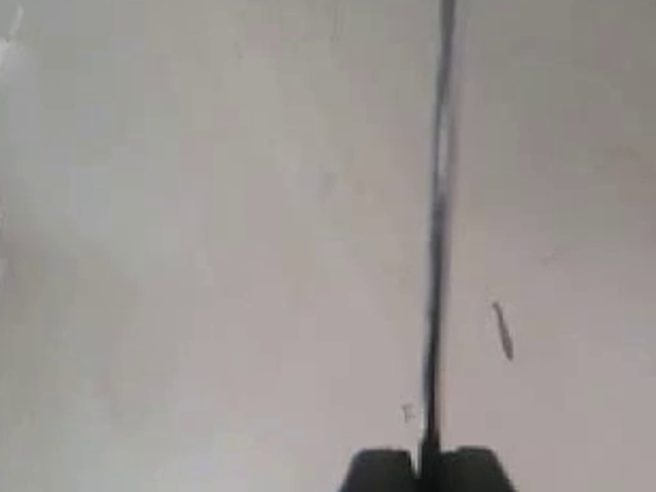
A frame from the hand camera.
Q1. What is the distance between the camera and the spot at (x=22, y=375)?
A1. roughly 0.393 meters

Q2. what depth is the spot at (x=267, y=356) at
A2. roughly 0.282 meters

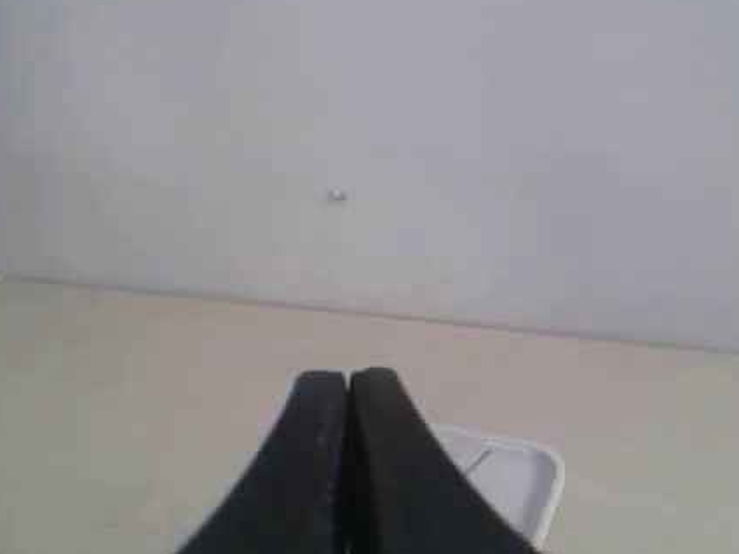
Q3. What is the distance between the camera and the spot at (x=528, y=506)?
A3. roughly 0.564 meters

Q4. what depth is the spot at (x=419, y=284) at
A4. roughly 0.718 meters

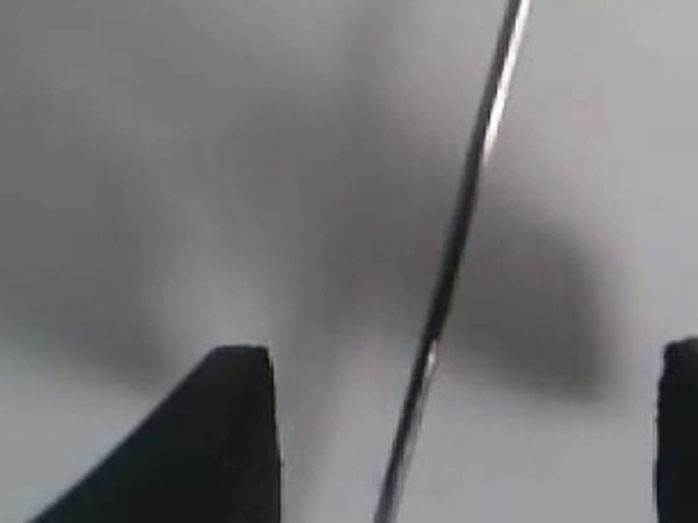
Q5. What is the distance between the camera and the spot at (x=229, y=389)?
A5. roughly 0.107 meters

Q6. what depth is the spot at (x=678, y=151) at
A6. roughly 0.116 meters

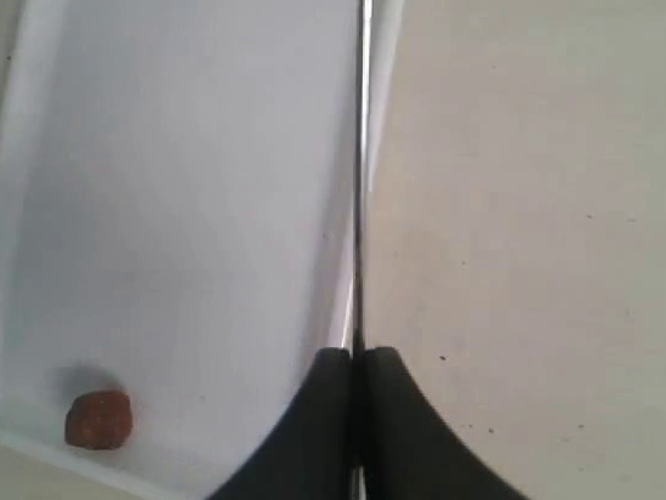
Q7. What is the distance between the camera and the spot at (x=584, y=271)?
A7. roughly 0.187 meters

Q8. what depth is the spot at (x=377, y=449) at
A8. roughly 0.085 meters

